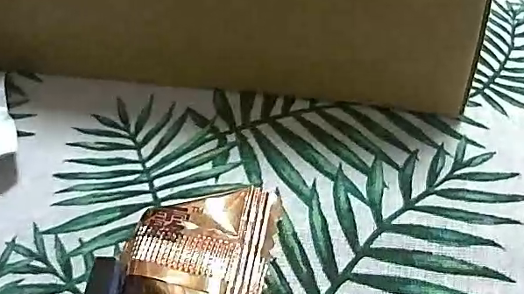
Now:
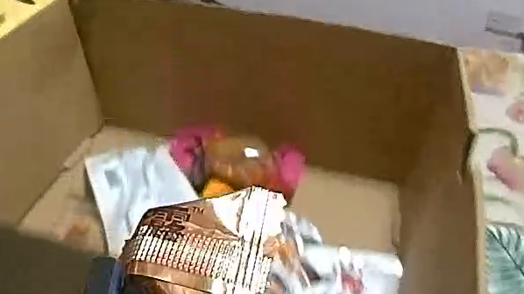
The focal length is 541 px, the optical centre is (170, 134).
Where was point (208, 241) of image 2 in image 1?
moved
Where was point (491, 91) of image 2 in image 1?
out of view
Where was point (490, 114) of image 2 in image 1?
out of view
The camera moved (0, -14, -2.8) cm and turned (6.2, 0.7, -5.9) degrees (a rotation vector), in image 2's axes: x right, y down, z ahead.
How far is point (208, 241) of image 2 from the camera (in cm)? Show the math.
In image 1: it moved, so can't triangulate
Estimated depth ≈ 10.2 cm
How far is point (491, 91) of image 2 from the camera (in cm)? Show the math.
In image 1: out of view, so can't triangulate
Estimated depth ≈ 98.7 cm
